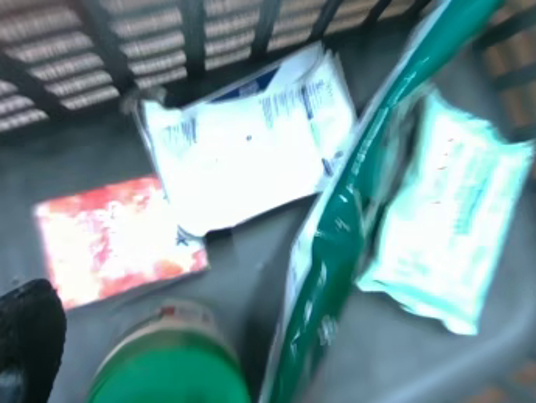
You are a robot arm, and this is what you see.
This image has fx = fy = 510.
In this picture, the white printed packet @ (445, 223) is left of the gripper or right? I'd say right.
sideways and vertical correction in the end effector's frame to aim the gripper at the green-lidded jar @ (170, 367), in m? Shift 0.060m left and 0.097m down.
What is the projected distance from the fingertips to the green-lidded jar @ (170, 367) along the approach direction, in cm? Roughly 6.4cm ahead of the tips.
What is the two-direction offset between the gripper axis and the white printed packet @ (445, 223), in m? Go 0.071m right and 0.109m down.
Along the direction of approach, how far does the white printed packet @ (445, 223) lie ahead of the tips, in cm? 17.3cm forward.
